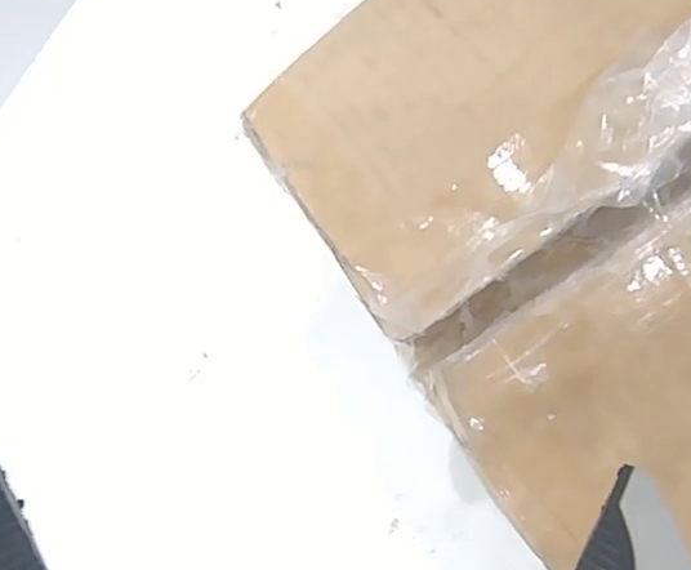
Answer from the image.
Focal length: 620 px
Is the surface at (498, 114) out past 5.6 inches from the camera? yes
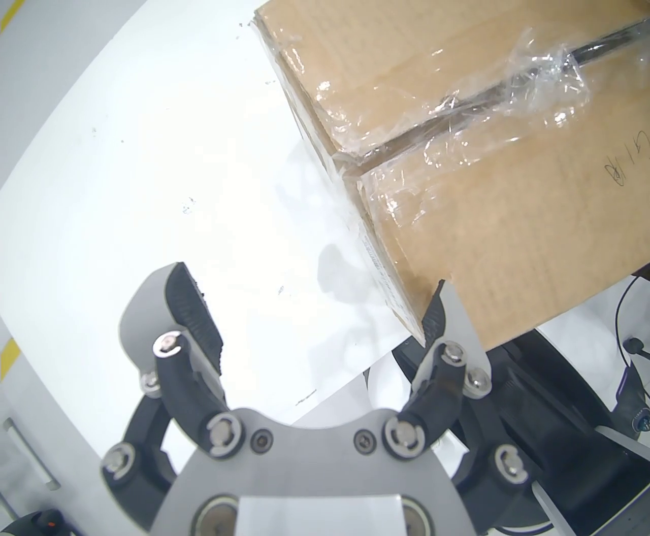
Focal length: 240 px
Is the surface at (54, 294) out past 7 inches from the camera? yes
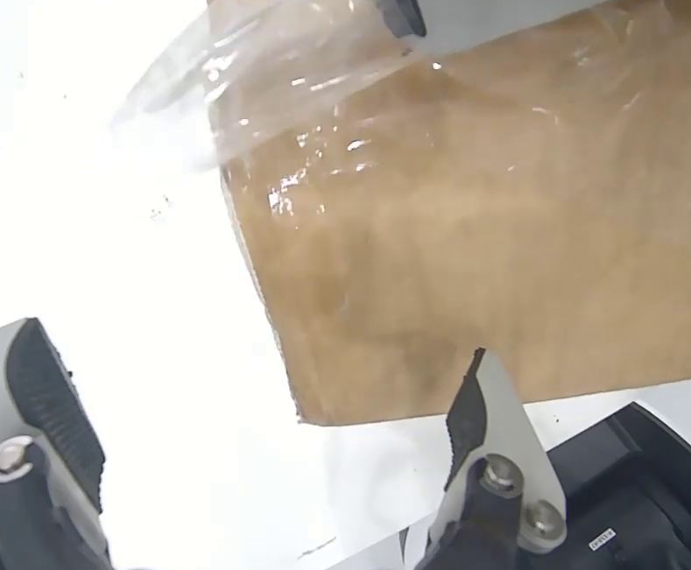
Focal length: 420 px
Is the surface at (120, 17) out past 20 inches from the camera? no
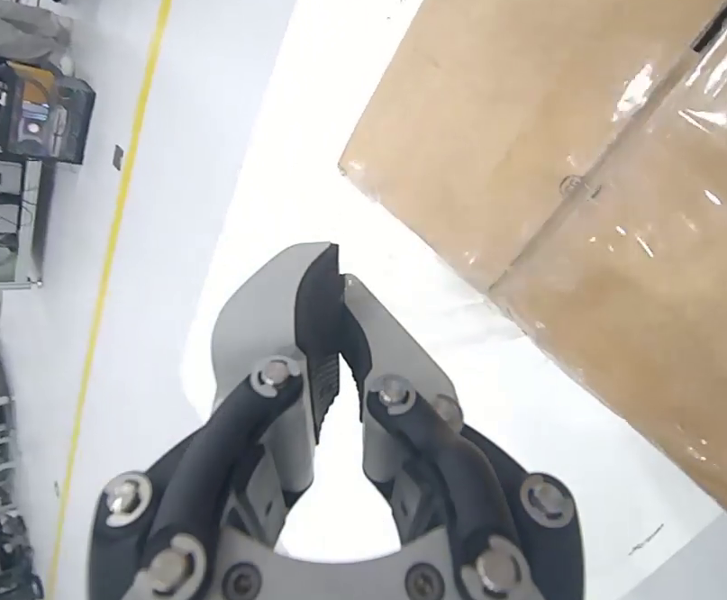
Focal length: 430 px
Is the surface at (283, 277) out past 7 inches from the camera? no
